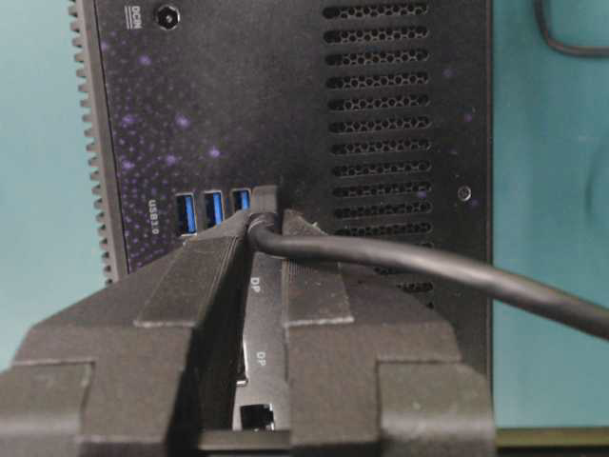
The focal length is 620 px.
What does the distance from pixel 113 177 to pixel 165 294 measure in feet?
0.261

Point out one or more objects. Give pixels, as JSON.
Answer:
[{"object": "USB", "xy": [264, 205]}]

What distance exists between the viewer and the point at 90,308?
3.99 inches

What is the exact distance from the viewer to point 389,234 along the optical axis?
7.40 inches

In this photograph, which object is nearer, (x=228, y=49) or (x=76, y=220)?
(x=228, y=49)

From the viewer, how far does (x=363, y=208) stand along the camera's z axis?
0.186 metres

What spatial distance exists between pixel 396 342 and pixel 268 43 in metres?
0.109

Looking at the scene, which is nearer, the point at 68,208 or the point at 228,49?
the point at 228,49

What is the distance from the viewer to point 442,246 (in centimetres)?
19.0

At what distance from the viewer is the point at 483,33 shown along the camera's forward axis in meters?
0.176

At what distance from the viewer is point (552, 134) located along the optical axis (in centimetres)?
37.7

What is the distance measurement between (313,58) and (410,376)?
11.3 cm

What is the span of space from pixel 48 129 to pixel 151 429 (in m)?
0.311

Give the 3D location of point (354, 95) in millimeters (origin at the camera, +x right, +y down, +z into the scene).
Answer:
(15, -41, 177)

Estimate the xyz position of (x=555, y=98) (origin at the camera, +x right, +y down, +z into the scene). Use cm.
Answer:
(15.2, -8.3, 37.1)

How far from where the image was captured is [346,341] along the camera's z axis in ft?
0.299

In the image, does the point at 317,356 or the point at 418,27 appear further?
the point at 418,27

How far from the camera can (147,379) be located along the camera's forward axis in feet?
0.278
